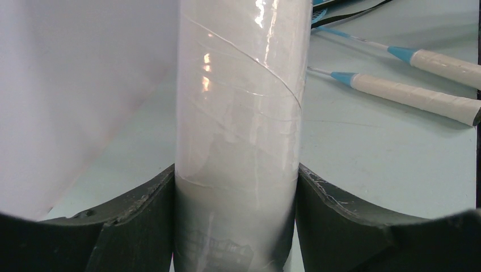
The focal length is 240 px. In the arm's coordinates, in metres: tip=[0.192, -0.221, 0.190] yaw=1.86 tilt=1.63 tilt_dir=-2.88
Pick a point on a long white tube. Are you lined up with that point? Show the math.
Long white tube: pixel (244, 37)
Spot straight below the gripper: (308, 254)
Offset right in the picture: about 0.037 m (as if seen from straight overhead; perspective puts the point's pixel left of the landing spot)
Offset up in the picture: about -0.005 m (as if seen from straight overhead; perspective puts the point's pixel above the landing spot)
Picture right, in the arm's axes = (cos(yaw), sin(yaw)) = (cos(1.86), sin(1.86)) = (-0.285, 0.958)
Picture up, in the arm's axes = (-sin(yaw), cos(yaw)) = (-0.958, -0.285)
Move = offset right * picture right + offset up * picture up = 0.037 * (-0.285, 0.958) + (-0.005) * (-0.958, -0.285) = (-0.006, 0.037) m
Target = tip + move = (0.192, -0.221) + (-0.006, 0.037) = (0.186, -0.184) m
Length of the move = sqrt((-0.006)^2 + 0.037^2) = 0.037 m
Lined up (within 0.02 m)? 0.037 >= 0.02, so no
